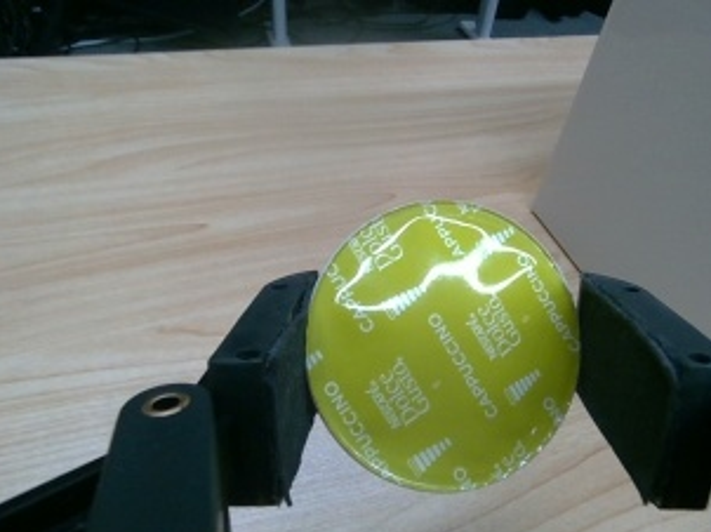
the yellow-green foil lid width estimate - 47 mm.
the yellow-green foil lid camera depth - 83 mm.
